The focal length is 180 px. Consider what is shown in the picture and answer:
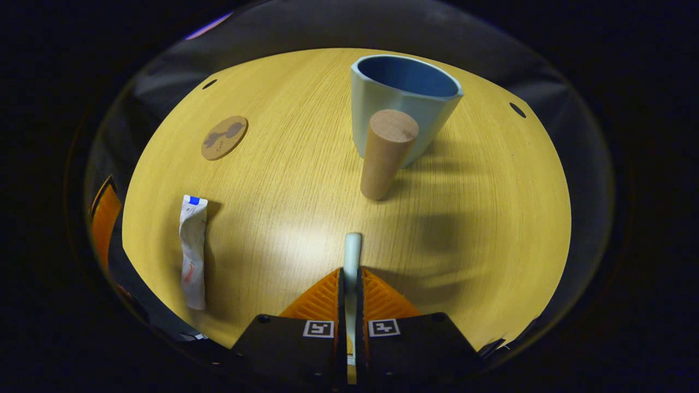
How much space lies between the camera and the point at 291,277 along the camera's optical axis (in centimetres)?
14.2

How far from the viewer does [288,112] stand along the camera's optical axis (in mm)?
199

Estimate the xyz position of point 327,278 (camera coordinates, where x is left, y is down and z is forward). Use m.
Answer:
(0.017, 0.067, 0.122)

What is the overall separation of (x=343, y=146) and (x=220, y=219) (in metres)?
0.169

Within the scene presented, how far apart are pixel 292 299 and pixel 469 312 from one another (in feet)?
0.640

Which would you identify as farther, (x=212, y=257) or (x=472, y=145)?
(x=472, y=145)

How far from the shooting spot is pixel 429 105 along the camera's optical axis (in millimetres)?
84

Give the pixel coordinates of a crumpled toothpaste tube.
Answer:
(191, 251)

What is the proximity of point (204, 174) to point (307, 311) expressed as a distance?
0.229 m

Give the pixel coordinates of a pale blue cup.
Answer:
(401,103)

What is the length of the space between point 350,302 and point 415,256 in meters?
0.075

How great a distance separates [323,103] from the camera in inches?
7.98

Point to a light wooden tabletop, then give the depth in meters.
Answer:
[305, 179], 0.169 meters

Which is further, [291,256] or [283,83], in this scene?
[283,83]

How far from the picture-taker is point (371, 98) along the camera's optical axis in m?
0.095

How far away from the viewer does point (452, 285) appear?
13.6cm

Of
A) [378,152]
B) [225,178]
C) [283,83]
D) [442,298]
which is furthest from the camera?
[283,83]

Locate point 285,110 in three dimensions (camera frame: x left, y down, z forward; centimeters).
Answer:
(8.9, -14.2, 20.1)

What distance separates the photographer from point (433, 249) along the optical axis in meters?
0.148

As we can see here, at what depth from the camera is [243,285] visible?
5.45 inches

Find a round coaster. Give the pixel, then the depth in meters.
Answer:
(224, 138), 0.185 meters
